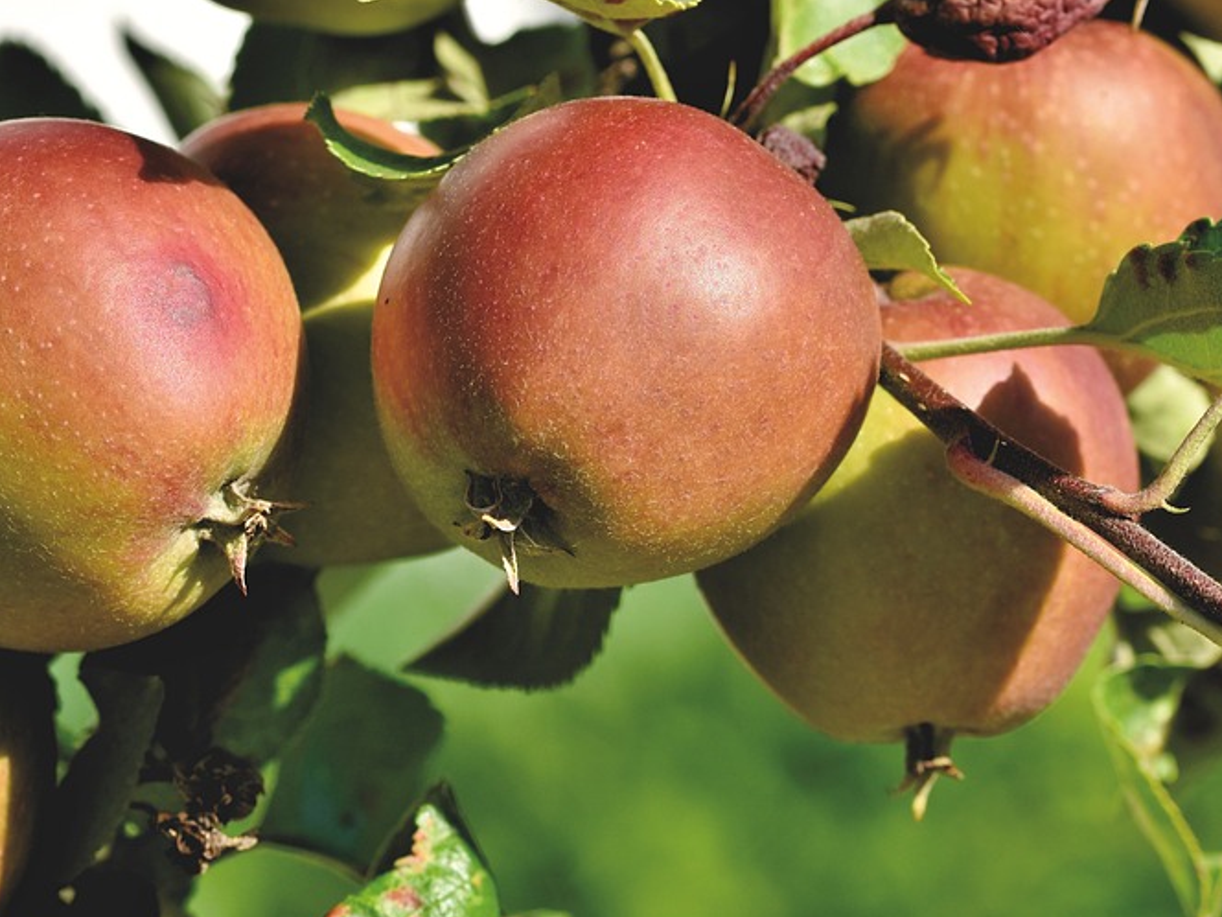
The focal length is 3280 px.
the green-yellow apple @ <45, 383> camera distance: 0.412 meters
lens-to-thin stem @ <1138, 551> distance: 0.422 meters
